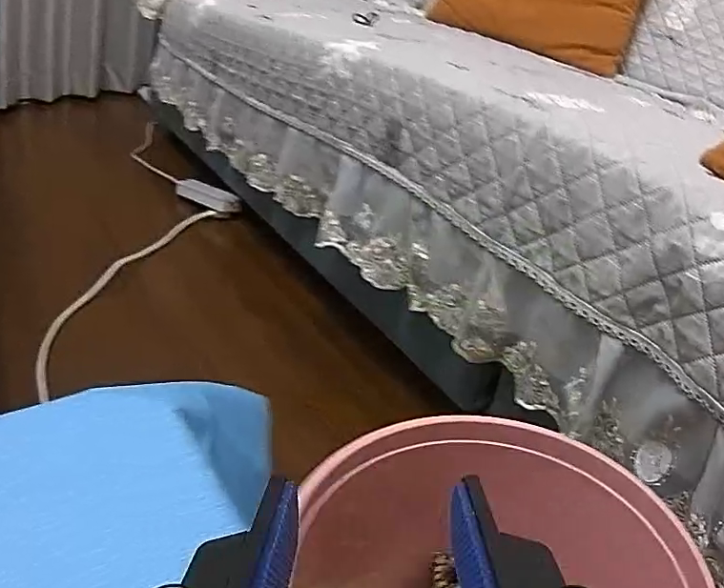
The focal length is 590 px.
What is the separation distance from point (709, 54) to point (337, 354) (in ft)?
2.967

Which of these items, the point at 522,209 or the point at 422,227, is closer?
the point at 522,209

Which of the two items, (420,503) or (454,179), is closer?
(420,503)

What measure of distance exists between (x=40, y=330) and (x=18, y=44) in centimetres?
141.1

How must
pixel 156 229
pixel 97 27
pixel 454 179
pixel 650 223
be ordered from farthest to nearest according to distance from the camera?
1. pixel 97 27
2. pixel 156 229
3. pixel 454 179
4. pixel 650 223

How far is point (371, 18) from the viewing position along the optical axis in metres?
1.069

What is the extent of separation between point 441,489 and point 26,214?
1080 millimetres

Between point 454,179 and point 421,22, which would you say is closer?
point 454,179

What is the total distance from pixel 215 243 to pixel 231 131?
221 mm

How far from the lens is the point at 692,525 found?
1.362ft

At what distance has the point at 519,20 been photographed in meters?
1.124

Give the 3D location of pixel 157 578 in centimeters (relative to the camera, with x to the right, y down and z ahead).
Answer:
(-8.1, 11.0, 20.1)

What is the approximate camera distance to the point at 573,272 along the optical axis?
51.3cm

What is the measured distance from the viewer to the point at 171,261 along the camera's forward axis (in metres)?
1.005

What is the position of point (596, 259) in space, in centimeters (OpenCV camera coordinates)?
(20.7, -3.3, 49.2)

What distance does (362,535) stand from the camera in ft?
1.161

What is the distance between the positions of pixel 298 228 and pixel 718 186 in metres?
0.646

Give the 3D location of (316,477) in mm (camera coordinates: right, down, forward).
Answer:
(-25, 97, 300)

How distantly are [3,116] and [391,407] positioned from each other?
5.566ft

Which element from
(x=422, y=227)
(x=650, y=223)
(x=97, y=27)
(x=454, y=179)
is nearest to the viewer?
(x=650, y=223)

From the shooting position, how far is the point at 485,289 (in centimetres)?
60.9

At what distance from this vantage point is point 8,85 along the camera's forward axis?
1661 mm

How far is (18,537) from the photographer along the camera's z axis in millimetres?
199
